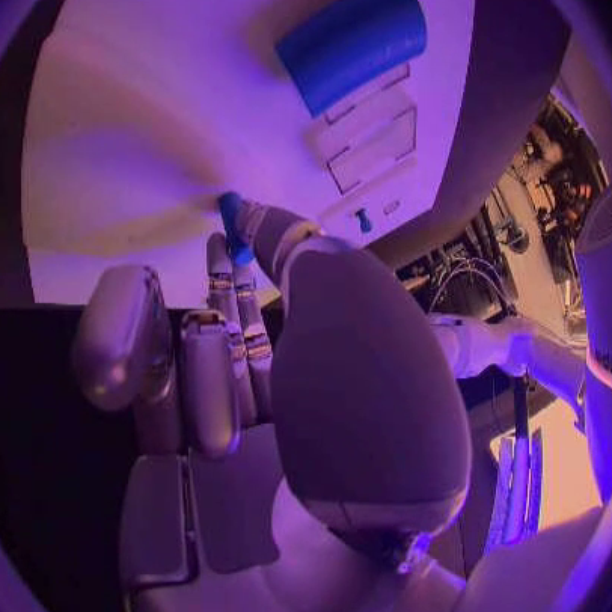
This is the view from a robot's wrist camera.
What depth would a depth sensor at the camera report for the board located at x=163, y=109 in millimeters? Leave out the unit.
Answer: 62
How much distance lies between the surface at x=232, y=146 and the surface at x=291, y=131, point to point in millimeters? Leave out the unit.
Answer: 37
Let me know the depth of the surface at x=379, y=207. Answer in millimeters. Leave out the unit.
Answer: 219
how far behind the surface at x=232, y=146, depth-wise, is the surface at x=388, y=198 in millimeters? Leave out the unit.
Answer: 108
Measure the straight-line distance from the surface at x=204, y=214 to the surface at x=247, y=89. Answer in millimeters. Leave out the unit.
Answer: 83
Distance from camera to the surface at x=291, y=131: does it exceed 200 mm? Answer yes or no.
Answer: no
